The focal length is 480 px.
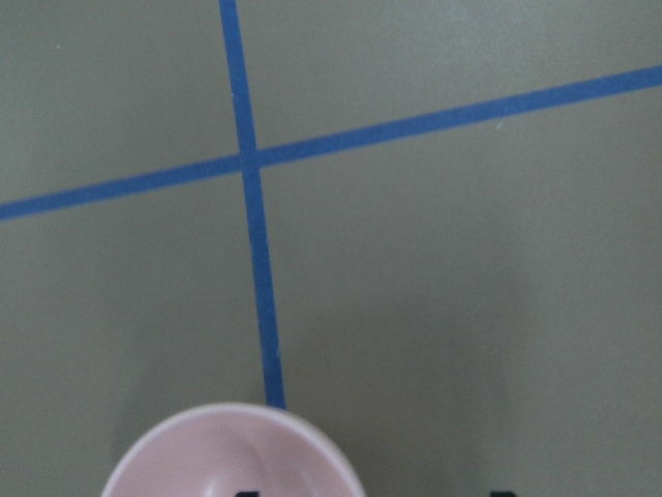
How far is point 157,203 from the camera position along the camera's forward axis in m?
0.260

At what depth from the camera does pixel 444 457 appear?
0.744 feet

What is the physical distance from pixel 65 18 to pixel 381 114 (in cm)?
20.3

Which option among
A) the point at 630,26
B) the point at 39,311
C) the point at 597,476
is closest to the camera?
the point at 597,476

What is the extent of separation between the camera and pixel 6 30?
0.293 metres

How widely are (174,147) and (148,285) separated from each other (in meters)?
0.076

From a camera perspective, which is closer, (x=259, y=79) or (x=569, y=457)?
(x=569, y=457)

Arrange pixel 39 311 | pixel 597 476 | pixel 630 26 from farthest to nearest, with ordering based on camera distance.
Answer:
pixel 39 311
pixel 630 26
pixel 597 476

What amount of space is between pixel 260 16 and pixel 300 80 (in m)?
0.047

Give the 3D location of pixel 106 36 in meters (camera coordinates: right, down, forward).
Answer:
(-0.132, -0.123, 0.279)

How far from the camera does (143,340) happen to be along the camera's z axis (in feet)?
0.829

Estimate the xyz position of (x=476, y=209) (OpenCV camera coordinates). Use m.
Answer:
(0.072, -0.018, 0.236)

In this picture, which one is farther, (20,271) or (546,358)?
(20,271)

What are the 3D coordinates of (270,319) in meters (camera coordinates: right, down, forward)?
(-0.031, 0.037, 0.245)

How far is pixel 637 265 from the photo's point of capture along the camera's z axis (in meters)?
0.224

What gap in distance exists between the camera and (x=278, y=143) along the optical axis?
255 millimetres

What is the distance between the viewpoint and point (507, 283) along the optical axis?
0.231 metres

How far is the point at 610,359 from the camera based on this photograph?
0.731ft

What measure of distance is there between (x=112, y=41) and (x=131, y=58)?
18 millimetres

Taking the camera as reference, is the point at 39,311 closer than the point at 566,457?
No

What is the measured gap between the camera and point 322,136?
252 millimetres

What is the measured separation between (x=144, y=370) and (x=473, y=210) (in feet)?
0.620

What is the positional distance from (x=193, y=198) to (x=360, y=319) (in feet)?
0.361
